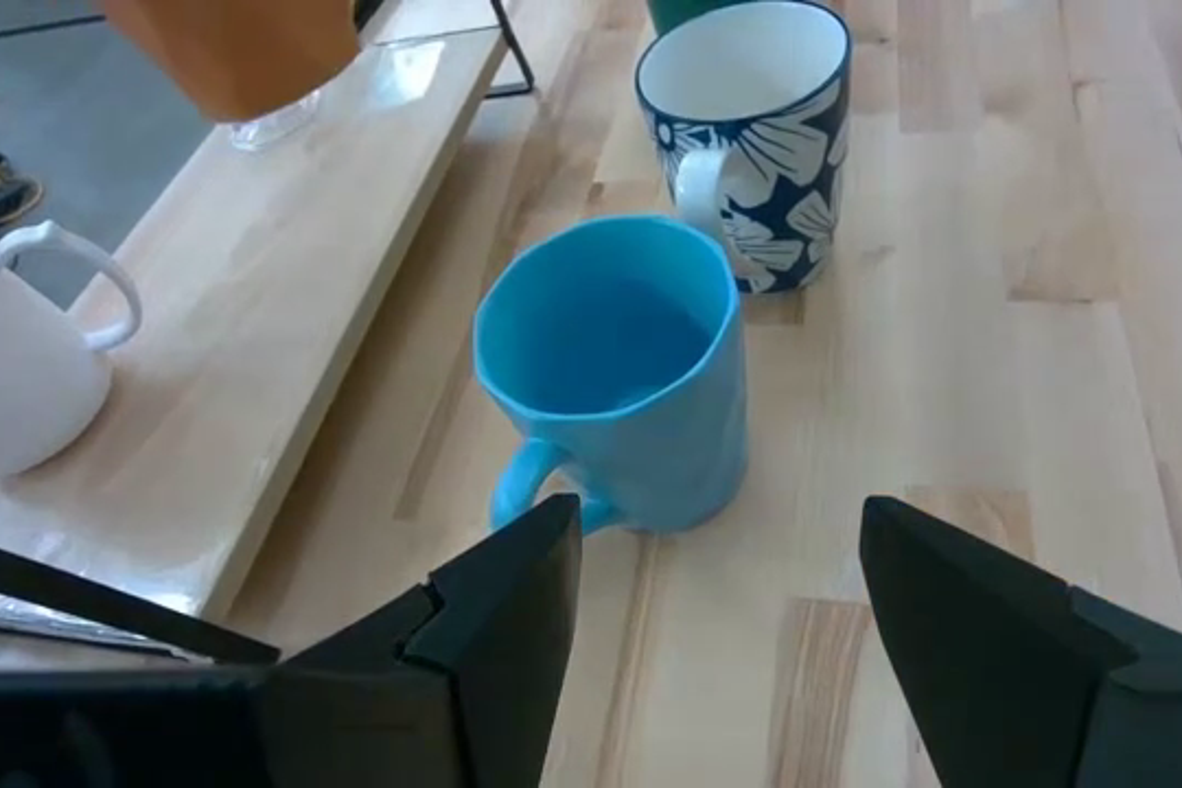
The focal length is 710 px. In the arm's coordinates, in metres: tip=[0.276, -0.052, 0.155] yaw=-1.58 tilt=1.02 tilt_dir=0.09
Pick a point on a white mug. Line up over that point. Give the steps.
White mug: pixel (31, 375)
Where the gripper would land: (768, 750)
Gap right in the image ≈ -0.294 m
Gap up in the image ≈ 0.140 m
Image right, in the arm's axes = (cos(yaw), sin(yaw)) = (cos(-1.58), sin(-1.58)) = (-0.009, -1.000)
Image up, in the arm's axes = (-sin(yaw), cos(yaw)) = (1.000, -0.009)
Move = gap right × image right + gap up × image up = -0.294 × (-0.009, -1.000) + 0.140 × (1.000, -0.009) = (0.143, 0.293) m
Target = tip + move = (0.276, -0.052) + (0.143, 0.293) = (0.419, 0.241) m
Length of the move = √(0.143² + 0.293²) = 0.326 m
Lined up already (within 0.02 m)? 0.326 ≥ 0.02, so no
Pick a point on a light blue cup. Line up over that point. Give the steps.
Light blue cup: pixel (605, 331)
Where the gripper would land: (768, 750)
Gap right in the image ≈ -0.049 m
Gap up in the image ≈ 0.146 m
Image right, in the arm's axes = (cos(yaw), sin(yaw)) = (cos(-1.58), sin(-1.58)) = (-0.009, -1.000)
Image up, in the arm's axes = (-sin(yaw), cos(yaw)) = (1.000, -0.009)
Move = gap right × image right + gap up × image up = -0.049 × (-0.009, -1.000) + 0.146 × (1.000, -0.009) = (0.146, 0.048) m
Target = tip + move = (0.276, -0.052) + (0.146, 0.048) = (0.422, -0.004) m
Length of the move = √(0.146² + 0.048²) = 0.154 m
Lined up already (within 0.02 m)? 0.154 ≥ 0.02, so no
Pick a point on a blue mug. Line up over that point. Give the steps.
Blue mug: pixel (743, 75)
Where the gripper would land: (768, 750)
Gap right in the image ≈ 0.018 m, after correcting for the viewing angle (in raw pixels, the point is left of the landing spot)
Gap up in the image ≈ 0.248 m
Image right, in the arm's axes = (cos(yaw), sin(yaw)) = (cos(-1.58), sin(-1.58)) = (-0.009, -1.000)
Image up, in the arm's axes = (-sin(yaw), cos(yaw)) = (1.000, -0.009)
Move = gap right × image right + gap up × image up = 0.018 × (-0.009, -1.000) + 0.248 × (1.000, -0.009) = (0.248, -0.020) m
Target = tip + move = (0.276, -0.052) + (0.248, -0.020) = (0.524, -0.072) m
Length of the move = √(0.248² + (-0.020)²) = 0.249 m
Lined up already (within 0.02 m)? 0.249 ≥ 0.02, so no
